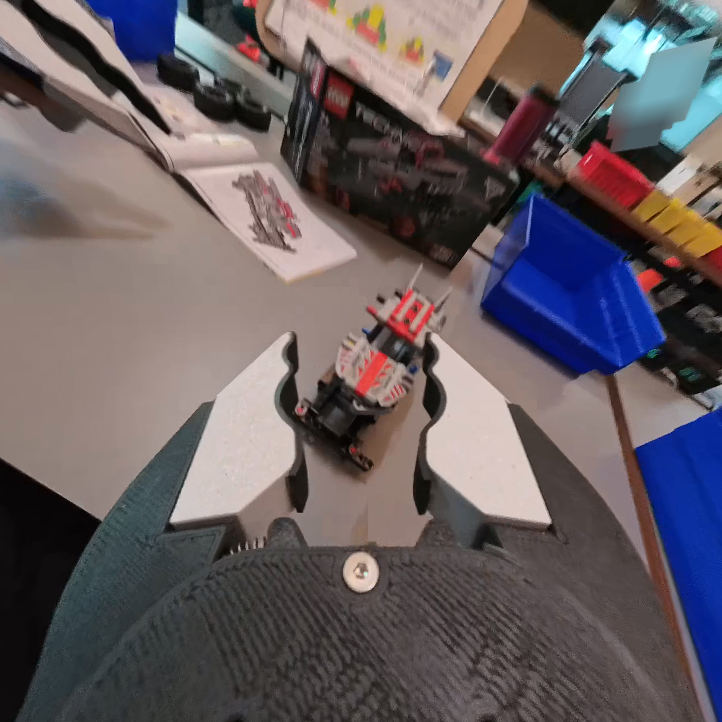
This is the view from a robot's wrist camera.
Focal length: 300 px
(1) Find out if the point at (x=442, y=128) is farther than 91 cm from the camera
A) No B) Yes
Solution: A
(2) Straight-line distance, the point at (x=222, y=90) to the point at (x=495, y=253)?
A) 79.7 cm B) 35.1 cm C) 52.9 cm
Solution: C
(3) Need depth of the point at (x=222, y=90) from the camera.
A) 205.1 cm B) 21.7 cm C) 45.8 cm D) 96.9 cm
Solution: C
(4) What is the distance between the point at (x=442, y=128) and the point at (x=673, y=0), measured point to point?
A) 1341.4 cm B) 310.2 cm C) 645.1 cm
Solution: C
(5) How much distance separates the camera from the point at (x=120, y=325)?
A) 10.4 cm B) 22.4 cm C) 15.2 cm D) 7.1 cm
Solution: B
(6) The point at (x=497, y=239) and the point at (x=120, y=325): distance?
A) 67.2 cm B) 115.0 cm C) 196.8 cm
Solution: A
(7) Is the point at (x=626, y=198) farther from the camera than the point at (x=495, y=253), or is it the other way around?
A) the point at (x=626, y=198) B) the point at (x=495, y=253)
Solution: A
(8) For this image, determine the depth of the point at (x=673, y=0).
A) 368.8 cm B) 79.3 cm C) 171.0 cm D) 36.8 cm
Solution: A
